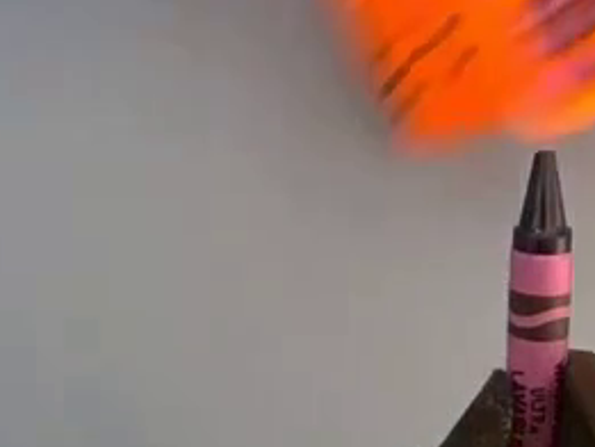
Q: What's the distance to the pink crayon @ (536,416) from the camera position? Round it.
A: 8 cm.
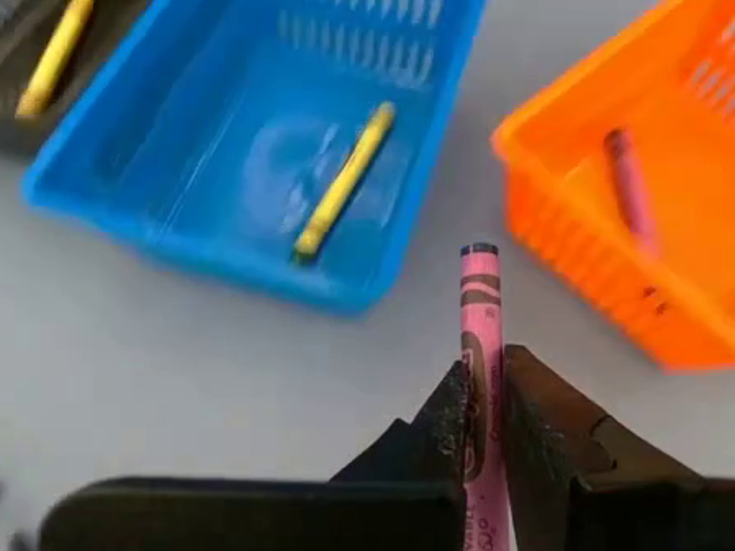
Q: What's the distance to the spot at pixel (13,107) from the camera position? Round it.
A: 25 cm.
